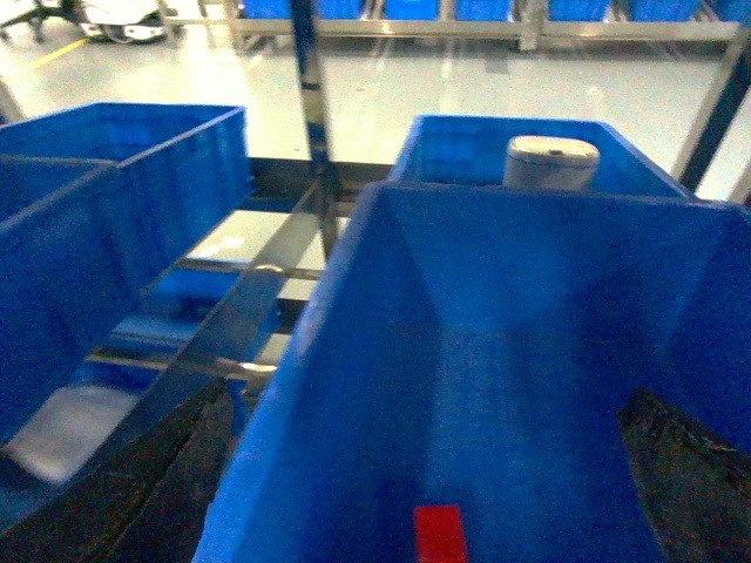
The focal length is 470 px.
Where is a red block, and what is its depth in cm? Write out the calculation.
Pixel: (442, 534)
Edges: (415, 534), (464, 534)
Apparent size = 464 - 415 = 49 px
True size ≈ 3.2 cm
Distance from the camera = focal length × true size / apparent size = 470 × 3.2 / 49 = 30.7 cm
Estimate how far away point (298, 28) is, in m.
0.73
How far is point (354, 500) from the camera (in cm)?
37.6
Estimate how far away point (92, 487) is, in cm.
6.7
